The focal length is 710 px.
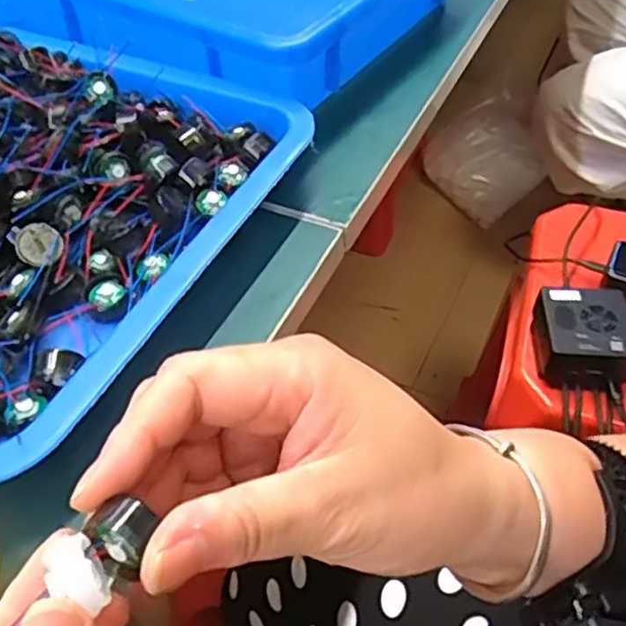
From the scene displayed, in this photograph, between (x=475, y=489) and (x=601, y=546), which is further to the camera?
(x=601, y=546)

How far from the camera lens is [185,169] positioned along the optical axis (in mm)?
354

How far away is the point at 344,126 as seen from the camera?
17.01 inches

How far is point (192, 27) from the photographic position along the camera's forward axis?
39.9 cm

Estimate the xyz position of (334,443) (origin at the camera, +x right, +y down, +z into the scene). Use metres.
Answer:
(0.006, 0.039, 0.217)

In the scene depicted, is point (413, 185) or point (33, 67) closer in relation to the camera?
point (33, 67)

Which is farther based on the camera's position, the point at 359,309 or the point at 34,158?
the point at 359,309

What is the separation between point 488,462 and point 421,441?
31 millimetres

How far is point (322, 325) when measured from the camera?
4.281 feet

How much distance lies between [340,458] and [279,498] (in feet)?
0.07

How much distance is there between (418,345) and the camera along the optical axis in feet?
4.16

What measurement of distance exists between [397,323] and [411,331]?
3.1 cm

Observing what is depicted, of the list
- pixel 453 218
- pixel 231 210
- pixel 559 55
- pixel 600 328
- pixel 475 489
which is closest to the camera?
pixel 475 489

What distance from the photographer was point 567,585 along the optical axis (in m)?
0.27

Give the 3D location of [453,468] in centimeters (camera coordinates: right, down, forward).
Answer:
(4.6, 5.0, 23.2)

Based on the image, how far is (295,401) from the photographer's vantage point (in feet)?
0.71

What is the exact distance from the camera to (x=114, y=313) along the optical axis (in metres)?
0.33

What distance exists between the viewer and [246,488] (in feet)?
0.68

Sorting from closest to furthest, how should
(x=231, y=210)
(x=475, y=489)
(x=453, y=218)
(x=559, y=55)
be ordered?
(x=475, y=489) < (x=231, y=210) < (x=559, y=55) < (x=453, y=218)

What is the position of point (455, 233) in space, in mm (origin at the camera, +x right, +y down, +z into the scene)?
(283, -159, 1391)

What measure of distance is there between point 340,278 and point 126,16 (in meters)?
0.94

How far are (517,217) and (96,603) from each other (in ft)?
4.29

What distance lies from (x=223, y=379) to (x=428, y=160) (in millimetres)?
1390
